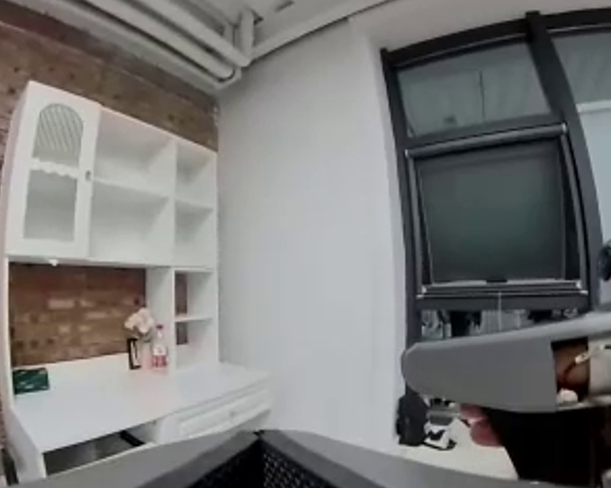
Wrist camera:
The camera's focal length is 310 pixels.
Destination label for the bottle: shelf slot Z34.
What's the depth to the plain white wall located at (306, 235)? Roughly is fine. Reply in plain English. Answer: From where the picture was taken, the plain white wall located at (306, 235) is about 6 ft away.
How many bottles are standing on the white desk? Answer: One
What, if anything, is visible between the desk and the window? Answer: A plain white wall
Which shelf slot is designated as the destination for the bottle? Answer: The bottle is to be placed in shelf slot Z34.
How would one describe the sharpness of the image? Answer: Soft and slightly blurry
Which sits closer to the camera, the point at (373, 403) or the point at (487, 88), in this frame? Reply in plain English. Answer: For the point at (373, 403) versus the point at (487, 88), closer to the camera is the point at (373, 403).
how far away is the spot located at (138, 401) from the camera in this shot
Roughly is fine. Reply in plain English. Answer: Measured from the camera, the spot located at (138, 401) is 3 ft away.
